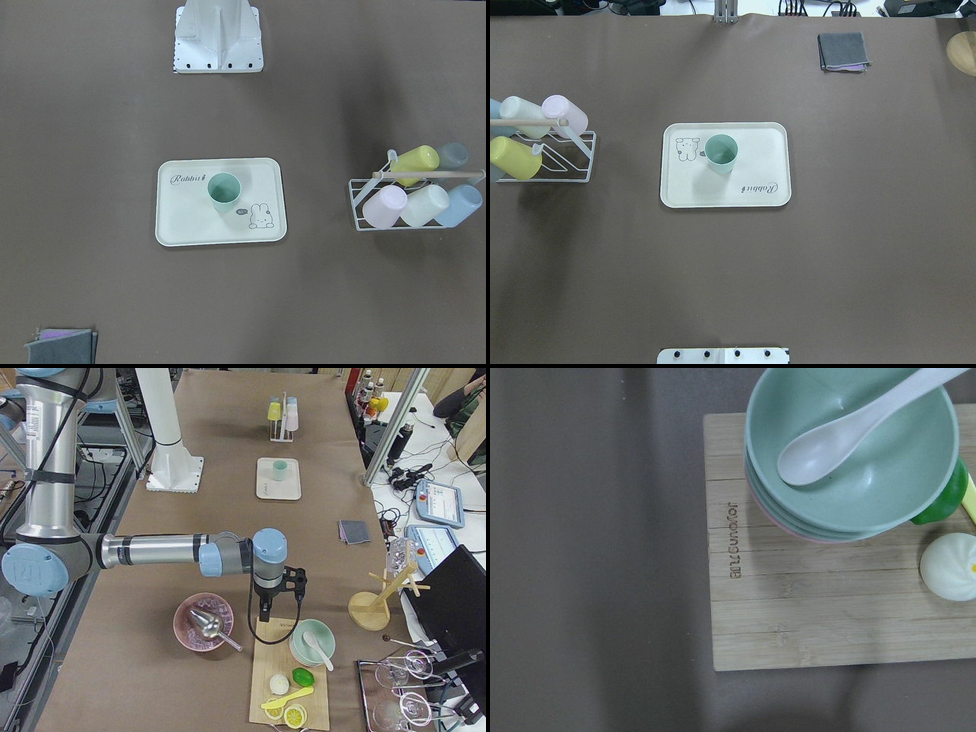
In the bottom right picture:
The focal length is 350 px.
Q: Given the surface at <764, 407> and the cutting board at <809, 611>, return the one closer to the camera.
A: The surface at <764, 407> is nearer.
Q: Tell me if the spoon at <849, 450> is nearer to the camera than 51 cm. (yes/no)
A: yes
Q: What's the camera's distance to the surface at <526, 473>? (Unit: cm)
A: 33.8 cm.
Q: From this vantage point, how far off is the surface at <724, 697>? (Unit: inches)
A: Estimated at 12.9 in.
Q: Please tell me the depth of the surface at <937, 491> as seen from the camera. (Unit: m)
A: The surface at <937, 491> sits about 0.216 m away.
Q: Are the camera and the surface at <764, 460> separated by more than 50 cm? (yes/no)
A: no
